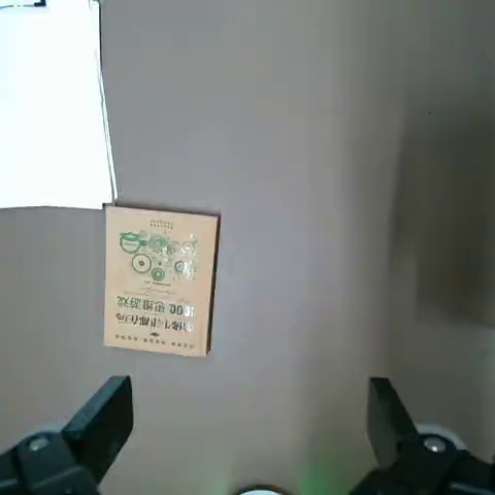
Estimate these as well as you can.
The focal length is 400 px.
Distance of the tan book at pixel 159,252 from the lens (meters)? 0.625
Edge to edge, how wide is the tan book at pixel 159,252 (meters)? 0.173
